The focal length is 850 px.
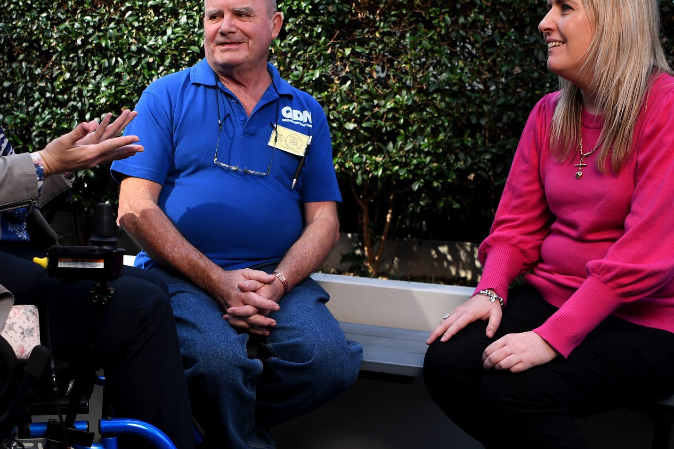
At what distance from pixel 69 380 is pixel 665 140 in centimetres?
158

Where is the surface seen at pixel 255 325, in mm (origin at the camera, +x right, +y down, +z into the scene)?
(-232, 285, 2371)

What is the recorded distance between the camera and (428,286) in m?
3.02

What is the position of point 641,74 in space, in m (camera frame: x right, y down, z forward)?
(0.79, -0.39, 2.35)

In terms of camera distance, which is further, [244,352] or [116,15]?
[116,15]

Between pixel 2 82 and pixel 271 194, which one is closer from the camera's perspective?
pixel 271 194

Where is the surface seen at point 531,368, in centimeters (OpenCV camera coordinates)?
(49, 36, 219)

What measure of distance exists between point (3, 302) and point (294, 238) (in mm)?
1214

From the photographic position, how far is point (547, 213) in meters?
2.62

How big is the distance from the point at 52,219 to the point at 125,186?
2592 millimetres

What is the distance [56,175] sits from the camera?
1863mm

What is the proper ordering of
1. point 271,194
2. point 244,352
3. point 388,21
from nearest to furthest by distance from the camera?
point 244,352
point 271,194
point 388,21

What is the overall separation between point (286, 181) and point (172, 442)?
1.15m

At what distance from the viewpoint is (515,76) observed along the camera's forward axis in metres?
3.71

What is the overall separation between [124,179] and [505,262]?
1.19 m

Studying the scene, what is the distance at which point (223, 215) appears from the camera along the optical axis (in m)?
2.57

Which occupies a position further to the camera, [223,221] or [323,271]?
[323,271]

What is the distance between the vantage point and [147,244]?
2.48 metres

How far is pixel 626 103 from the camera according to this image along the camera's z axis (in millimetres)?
2330

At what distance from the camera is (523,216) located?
260 centimetres

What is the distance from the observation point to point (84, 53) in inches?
161

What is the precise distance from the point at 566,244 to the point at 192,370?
1.10m

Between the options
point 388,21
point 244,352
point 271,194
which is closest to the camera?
point 244,352
